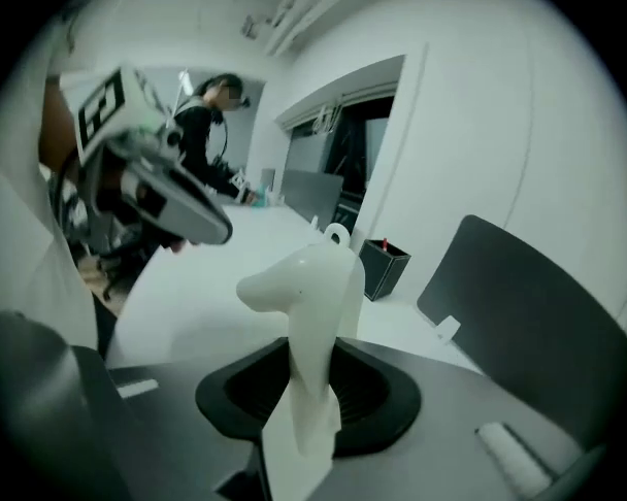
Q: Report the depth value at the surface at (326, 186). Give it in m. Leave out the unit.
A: 0.643
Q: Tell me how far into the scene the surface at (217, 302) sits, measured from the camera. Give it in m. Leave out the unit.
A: 0.235
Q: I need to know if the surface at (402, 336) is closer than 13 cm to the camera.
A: no
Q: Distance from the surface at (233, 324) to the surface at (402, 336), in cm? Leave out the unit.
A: 30.1
